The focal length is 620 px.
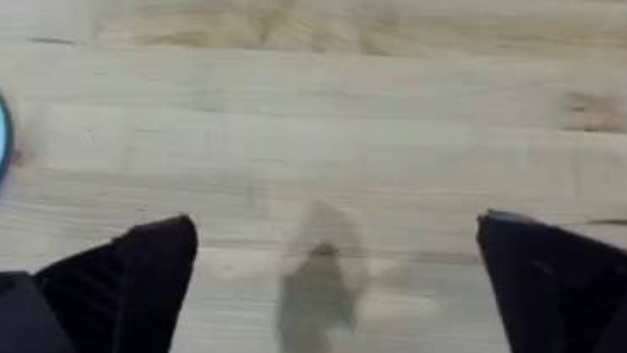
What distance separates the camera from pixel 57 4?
446mm

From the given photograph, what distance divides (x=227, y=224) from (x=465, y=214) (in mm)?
154

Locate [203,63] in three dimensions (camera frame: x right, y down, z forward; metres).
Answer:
(-0.075, -0.077, 0.428)

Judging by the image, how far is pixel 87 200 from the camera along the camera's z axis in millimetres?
417

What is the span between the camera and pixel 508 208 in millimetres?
393

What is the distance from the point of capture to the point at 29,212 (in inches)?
16.49

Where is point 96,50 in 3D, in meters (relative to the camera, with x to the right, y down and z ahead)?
(-0.150, -0.087, 0.437)

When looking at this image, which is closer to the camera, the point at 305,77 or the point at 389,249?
the point at 389,249

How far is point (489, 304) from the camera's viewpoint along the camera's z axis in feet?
1.258

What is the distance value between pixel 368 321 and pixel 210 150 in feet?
0.497

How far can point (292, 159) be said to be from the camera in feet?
1.348

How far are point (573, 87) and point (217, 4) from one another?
24.7 centimetres

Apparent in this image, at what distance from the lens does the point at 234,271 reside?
40.0cm

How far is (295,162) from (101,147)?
132 millimetres

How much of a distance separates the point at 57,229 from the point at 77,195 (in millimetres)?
26

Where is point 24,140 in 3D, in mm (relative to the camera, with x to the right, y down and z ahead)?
(-195, -24, 429)

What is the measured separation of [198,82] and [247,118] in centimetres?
4.3

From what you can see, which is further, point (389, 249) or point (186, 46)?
point (186, 46)

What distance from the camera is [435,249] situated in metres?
0.392

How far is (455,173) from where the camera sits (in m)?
0.400

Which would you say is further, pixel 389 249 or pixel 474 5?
pixel 474 5
